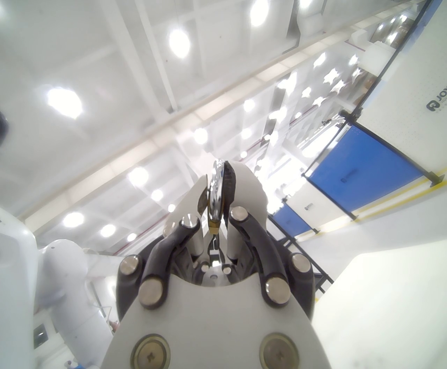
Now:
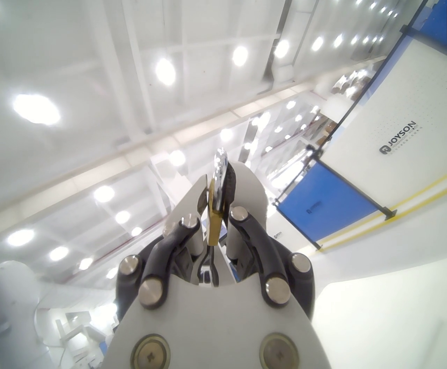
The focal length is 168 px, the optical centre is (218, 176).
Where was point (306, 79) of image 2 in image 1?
[339, 28]
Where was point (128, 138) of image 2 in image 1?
[153, 119]
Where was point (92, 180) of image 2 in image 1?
[126, 163]
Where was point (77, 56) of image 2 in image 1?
[93, 43]
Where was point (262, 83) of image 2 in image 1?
[287, 40]
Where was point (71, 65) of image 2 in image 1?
[89, 54]
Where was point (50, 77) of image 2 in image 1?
[73, 69]
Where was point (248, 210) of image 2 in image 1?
moved
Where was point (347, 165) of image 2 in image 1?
[389, 126]
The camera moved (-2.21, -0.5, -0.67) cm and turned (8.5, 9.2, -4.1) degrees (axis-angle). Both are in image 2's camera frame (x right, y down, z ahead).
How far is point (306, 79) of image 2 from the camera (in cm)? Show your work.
In image 1: (339, 28)
Lens distortion: too large to triangulate
Depth ≈ 592.5 cm
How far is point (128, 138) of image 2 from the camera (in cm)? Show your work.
In image 1: (153, 119)
Lens distortion: small
With the camera's turn undone = (153, 119) rotated by (-8.5, -9.2, 4.1) degrees = (127, 137)
Disparity in x = 127 − 128 = -1 px, too small to triangulate
Depth ≈ 355.9 cm
